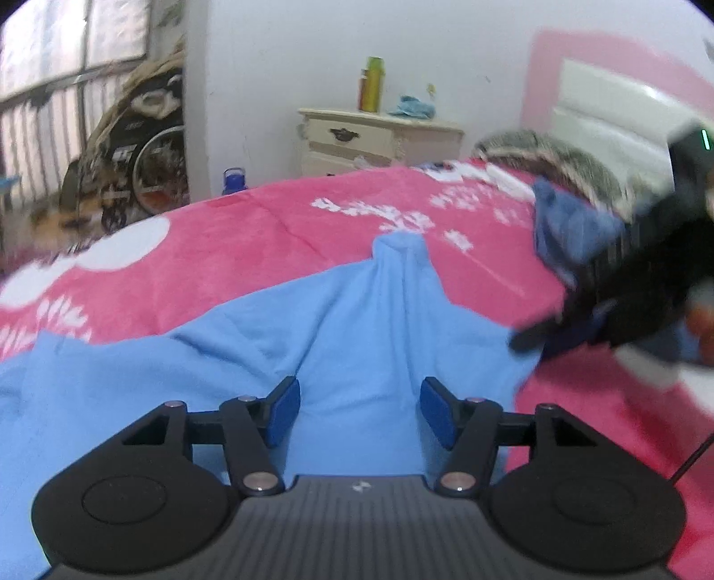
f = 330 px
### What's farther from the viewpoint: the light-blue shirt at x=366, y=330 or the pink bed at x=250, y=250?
The pink bed.

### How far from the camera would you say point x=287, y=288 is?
0.214 metres.

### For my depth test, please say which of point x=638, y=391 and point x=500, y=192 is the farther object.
Point x=500, y=192.

